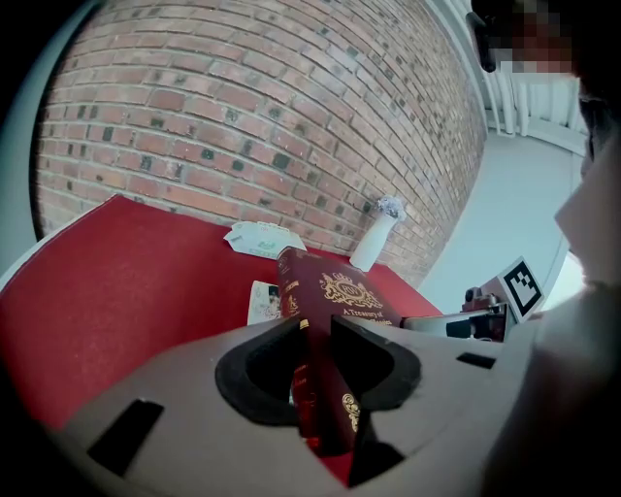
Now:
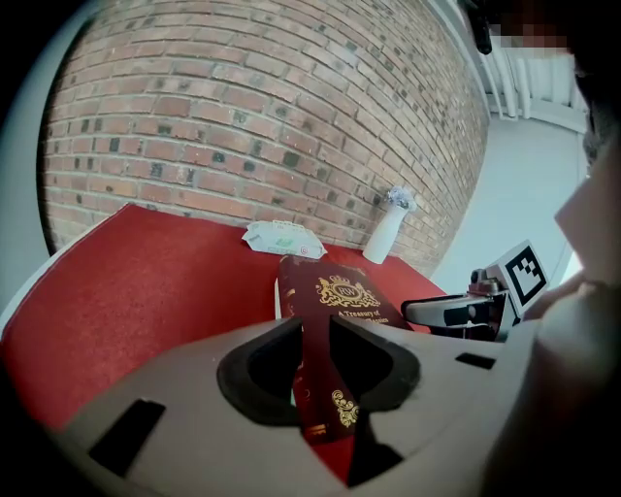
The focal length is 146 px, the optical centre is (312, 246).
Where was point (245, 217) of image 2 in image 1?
[231, 217]
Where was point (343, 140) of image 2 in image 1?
[335, 145]
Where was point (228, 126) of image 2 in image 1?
[220, 124]
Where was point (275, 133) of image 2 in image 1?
[266, 133]
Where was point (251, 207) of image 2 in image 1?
[238, 206]
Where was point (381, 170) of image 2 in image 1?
[373, 178]
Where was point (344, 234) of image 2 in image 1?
[332, 239]
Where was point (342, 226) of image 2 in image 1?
[330, 231]
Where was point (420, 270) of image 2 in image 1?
[408, 279]
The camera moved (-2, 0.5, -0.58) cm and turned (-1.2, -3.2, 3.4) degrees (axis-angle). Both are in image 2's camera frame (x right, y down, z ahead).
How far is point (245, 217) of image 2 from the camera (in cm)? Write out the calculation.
Same point in image 1: (231, 217)
Lens distortion: small
With the camera's turn undone = (231, 217) rotated by (1.2, 3.2, -3.4) degrees = (239, 219)
Shift in x = 239 - 245 = -6 px, too small to triangulate
Depth by eye ≈ 40.8 cm
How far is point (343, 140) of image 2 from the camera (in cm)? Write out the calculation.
Same point in image 1: (335, 145)
Lens distortion: too large to triangulate
Depth by eye ≈ 39.6 cm
